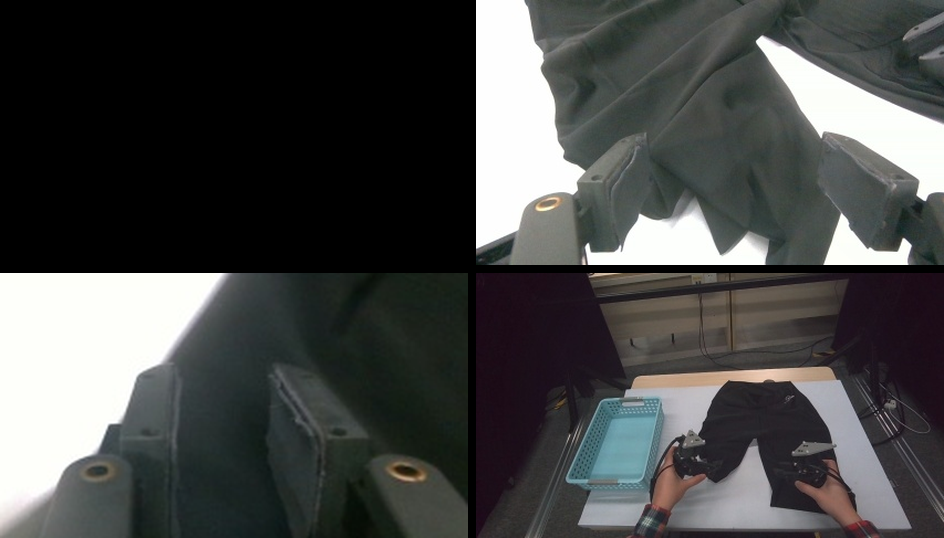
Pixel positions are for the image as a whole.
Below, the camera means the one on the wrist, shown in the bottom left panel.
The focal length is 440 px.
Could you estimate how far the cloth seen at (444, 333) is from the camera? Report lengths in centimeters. around 11.9 centimeters
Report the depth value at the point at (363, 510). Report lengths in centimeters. around 7.2 centimeters
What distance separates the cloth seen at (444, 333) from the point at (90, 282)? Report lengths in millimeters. around 118 millimeters
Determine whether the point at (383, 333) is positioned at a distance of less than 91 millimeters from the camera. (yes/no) no
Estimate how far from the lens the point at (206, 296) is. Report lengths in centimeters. around 14.7 centimeters
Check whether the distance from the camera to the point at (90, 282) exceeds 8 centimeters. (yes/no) yes
